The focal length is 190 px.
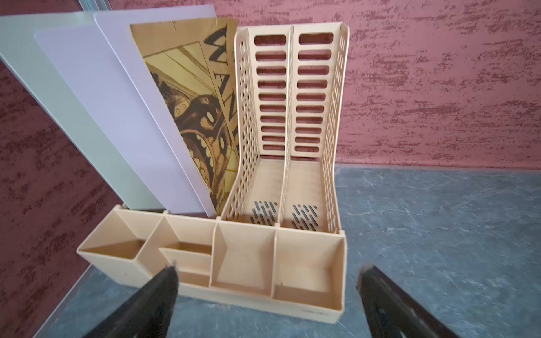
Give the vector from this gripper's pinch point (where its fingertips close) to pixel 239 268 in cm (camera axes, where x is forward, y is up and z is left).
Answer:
(17.3, -8.3, 4.1)

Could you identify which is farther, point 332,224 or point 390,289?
point 332,224

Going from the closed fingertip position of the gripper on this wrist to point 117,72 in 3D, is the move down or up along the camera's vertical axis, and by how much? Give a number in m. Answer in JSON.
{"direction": "up", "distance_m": 0.130}

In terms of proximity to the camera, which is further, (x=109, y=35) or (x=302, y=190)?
(x=302, y=190)

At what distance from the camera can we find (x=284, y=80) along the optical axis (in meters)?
0.37

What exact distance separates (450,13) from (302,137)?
12.14 inches

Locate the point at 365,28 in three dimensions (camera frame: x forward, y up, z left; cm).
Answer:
(33.5, 23.2, -17.3)

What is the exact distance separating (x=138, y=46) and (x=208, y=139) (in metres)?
0.13

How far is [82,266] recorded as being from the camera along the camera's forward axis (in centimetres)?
34.9

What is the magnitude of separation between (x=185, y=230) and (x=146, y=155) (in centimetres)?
11.5

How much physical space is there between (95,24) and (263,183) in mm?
345

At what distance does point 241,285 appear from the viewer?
0.25 metres

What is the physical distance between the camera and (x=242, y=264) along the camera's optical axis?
10.70 inches

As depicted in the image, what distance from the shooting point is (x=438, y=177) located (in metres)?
0.43

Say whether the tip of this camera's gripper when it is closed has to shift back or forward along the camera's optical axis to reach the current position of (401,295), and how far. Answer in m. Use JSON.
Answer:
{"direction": "back", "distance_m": 0.023}

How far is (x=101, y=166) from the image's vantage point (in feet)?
0.78

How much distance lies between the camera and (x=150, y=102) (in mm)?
187

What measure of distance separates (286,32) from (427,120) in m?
0.35

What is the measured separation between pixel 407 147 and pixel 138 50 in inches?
21.38

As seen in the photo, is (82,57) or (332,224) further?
(332,224)

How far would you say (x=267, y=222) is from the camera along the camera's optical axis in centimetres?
35.9

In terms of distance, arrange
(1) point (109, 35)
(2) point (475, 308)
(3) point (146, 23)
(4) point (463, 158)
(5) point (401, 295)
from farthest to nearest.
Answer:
(4) point (463, 158), (2) point (475, 308), (3) point (146, 23), (1) point (109, 35), (5) point (401, 295)

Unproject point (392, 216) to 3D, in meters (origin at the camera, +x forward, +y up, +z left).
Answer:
(0.358, -0.086, -0.234)

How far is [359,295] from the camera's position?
26.6 centimetres

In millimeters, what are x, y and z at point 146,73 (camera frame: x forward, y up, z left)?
(183, 85, 118)

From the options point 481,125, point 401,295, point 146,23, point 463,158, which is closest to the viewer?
point 401,295

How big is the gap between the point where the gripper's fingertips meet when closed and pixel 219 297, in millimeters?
198
